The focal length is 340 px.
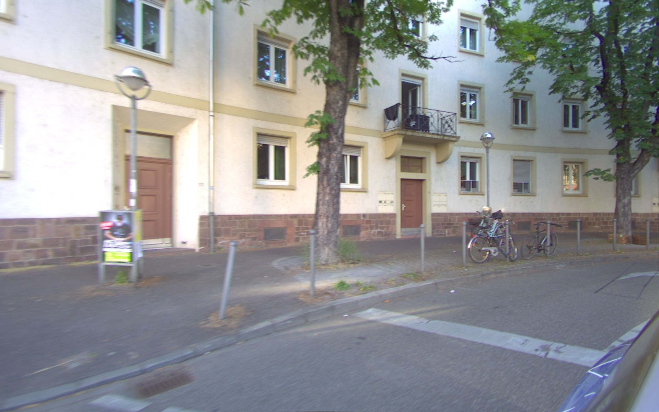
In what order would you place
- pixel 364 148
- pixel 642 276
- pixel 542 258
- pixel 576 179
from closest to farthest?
pixel 642 276
pixel 542 258
pixel 364 148
pixel 576 179

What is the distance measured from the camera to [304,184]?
11.3 m

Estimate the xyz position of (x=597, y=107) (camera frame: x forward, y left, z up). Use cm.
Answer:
(1411, -1126, 375)

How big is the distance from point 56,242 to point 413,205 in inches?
455

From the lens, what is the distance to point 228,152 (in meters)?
9.80

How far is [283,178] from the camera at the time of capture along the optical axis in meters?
11.4

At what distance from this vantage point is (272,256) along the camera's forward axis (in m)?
8.58

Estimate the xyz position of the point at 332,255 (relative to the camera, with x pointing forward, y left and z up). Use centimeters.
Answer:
(750, -17, -113)

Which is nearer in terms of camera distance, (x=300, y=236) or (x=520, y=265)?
(x=520, y=265)

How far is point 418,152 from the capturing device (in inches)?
544

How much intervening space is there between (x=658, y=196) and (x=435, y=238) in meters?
13.1

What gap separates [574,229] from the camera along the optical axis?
16.5m

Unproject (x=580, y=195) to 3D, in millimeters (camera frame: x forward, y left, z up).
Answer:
(16579, -12422, 294)

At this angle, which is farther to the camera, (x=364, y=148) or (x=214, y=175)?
(x=364, y=148)

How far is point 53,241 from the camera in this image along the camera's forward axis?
7154mm

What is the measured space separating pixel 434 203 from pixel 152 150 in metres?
10.6

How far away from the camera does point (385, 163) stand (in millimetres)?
13125

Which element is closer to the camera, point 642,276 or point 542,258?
point 642,276

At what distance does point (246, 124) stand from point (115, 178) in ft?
12.4

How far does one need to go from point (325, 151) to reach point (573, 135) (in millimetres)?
15259

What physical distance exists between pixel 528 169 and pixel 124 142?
54.2 ft

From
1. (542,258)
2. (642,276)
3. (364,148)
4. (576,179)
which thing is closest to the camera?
(642,276)

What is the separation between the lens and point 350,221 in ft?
40.0
